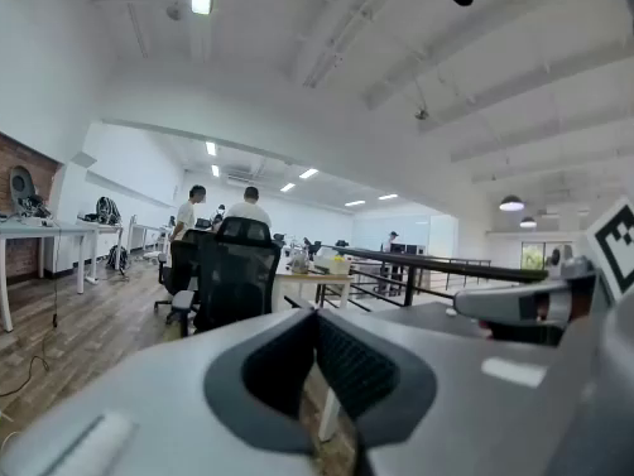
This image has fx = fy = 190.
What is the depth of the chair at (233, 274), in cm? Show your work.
Real span ~ 45.3 cm
Opposite edges: (199, 273), (273, 276)
Span in the image = sqrt((273 - 199)**2 + (276 - 273)**2) = 74 px
Depth = focal length * real span / span in the image = 190 * 45.3 / 74 = 116.3 cm
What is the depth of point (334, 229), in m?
6.043
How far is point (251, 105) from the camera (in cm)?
237.7
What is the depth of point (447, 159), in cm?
424.8
